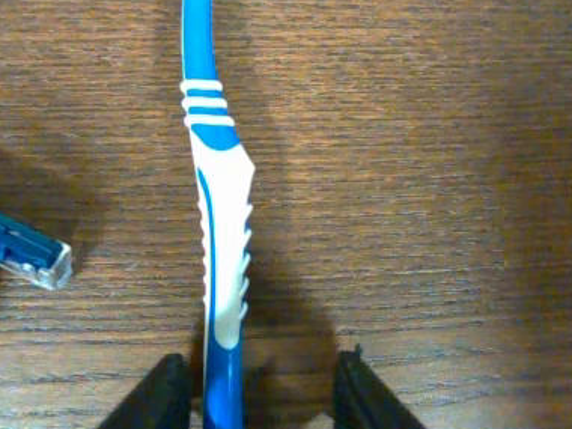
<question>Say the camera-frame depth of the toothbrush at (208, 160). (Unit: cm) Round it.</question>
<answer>Around 9 cm.</answer>
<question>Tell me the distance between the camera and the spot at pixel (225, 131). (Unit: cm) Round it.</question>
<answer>Around 9 cm.</answer>
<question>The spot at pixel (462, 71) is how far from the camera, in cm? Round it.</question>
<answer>Around 11 cm.</answer>
